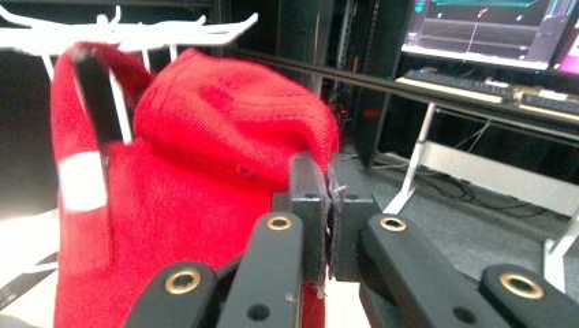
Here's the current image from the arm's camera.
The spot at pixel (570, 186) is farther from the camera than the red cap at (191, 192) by 4 ft.
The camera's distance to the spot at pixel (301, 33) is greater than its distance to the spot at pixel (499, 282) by 5 ft.
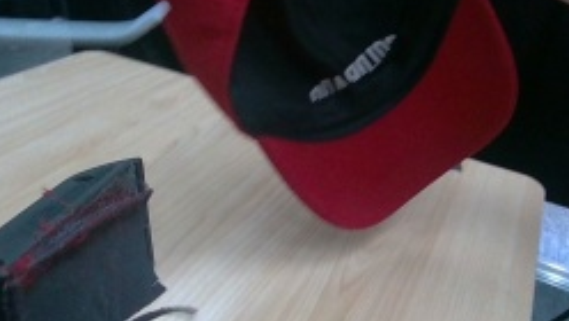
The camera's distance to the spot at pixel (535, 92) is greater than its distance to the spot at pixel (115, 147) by 2 ft.
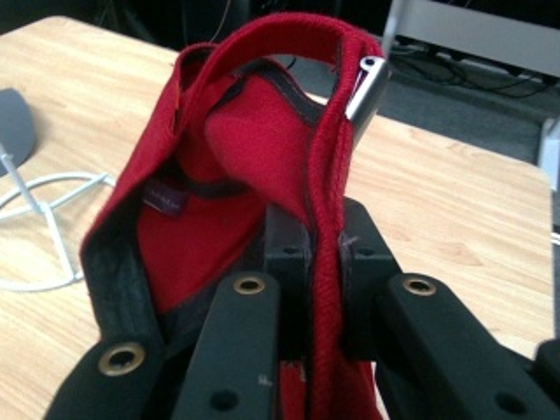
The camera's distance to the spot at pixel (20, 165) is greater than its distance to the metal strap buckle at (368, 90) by 1 ft.
